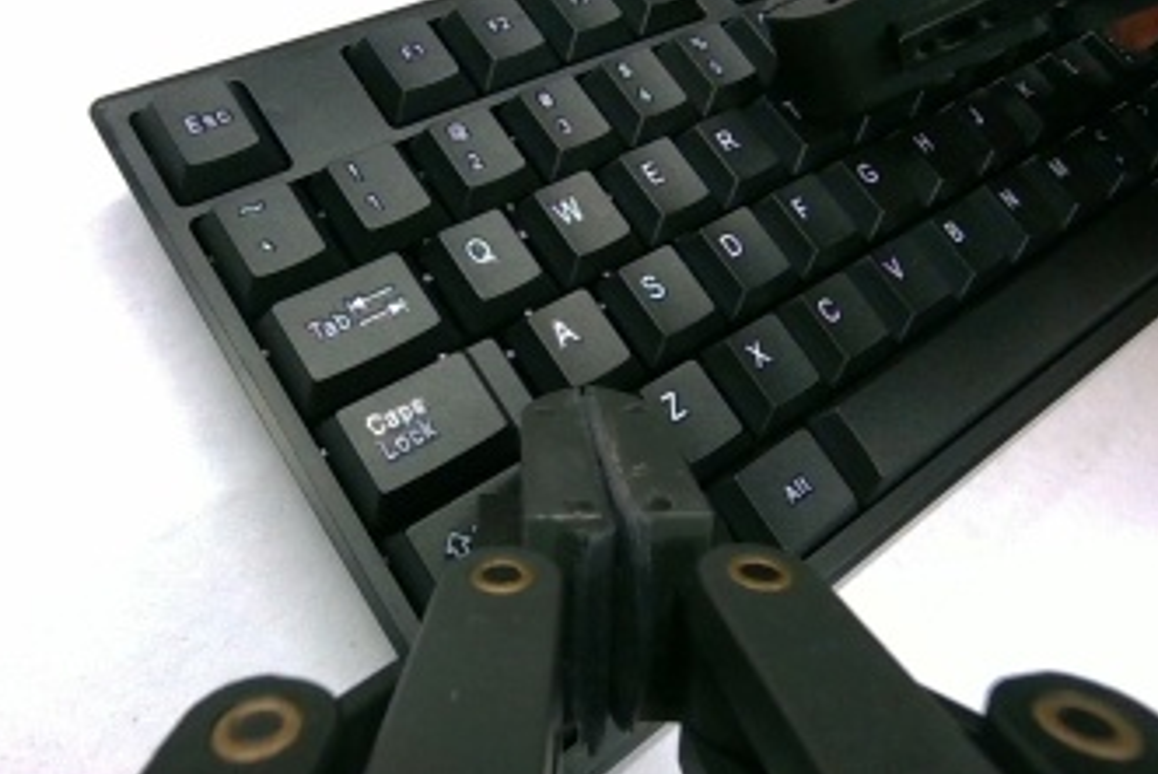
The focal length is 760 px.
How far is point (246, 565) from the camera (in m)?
0.12
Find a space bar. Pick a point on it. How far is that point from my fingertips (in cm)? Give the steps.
Where the fingertips would meet: pixel (585, 450), depth ≈ 11.4 cm
Space bar: pixel (893, 422), depth ≈ 13.1 cm
Forward = object depth - fingertip depth = 13.1 - 11.4 = 1.7 cm
Right of the fingertips ≈ 5.5 cm
Down from the fingertips ≈ -0.4 cm
Total distance = √(forward² + right² + down²) = √(1.7² + 5.5² + (-0.4)²) = 5.8 cm
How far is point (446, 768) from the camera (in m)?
0.04
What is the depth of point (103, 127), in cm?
12.1
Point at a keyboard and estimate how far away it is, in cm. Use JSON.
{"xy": [498, 197], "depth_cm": 13.1}
